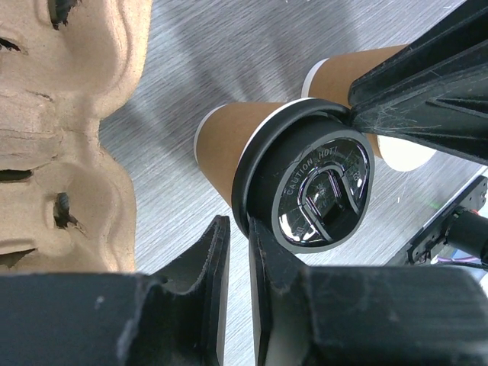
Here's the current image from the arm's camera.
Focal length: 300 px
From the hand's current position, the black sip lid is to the right.
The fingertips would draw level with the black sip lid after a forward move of 1.3 cm.
